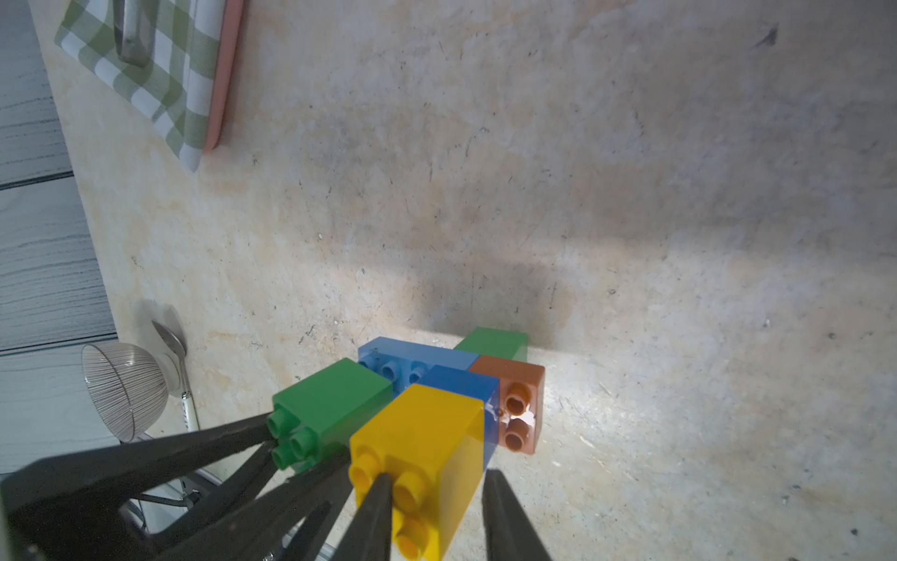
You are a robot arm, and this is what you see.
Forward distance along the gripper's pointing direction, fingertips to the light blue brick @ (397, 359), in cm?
5.3 cm

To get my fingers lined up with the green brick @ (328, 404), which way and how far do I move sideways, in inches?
1.7 in to the left

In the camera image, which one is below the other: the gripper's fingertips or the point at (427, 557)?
the point at (427, 557)

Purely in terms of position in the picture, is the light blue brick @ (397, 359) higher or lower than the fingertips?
higher

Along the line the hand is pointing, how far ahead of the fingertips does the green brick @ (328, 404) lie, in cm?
2.5 cm

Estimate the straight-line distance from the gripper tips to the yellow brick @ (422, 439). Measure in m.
0.014 m

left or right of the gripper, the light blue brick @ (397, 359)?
left

